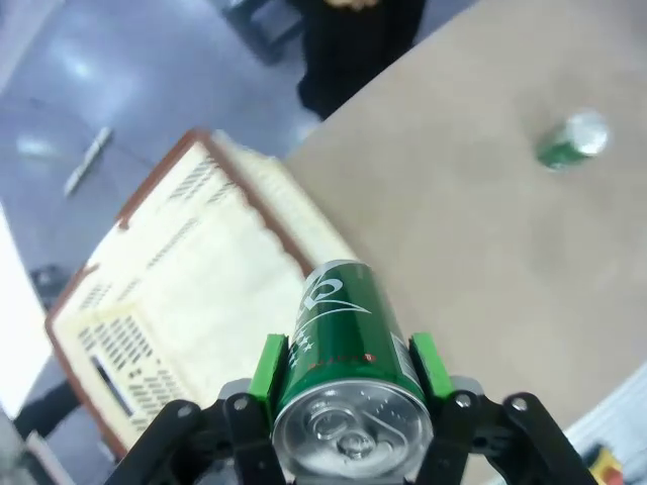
Operator: Is it the case that the spot at (59, 20) is closer to the camera than the spot at (631, 310)? Reply YES or NO.
Robot: NO
Operator: Is it the case that the spot at (228, 105) is closer to the camera than the spot at (300, 430)? Reply YES or NO.
Robot: NO
Operator: Is it the case that the spot at (12, 273) is closer to the camera than the spot at (452, 160)? Reply YES or NO.
Robot: NO
Operator: Please tell me the depth of the spot at (264, 85) as seen from the camera. Report lengths in millimetres.
Robot: 1423 millimetres
Operator: Please give distance of the spot at (12, 273) from the spot at (300, 430). Report lengths in millimetres.
Robot: 1025 millimetres
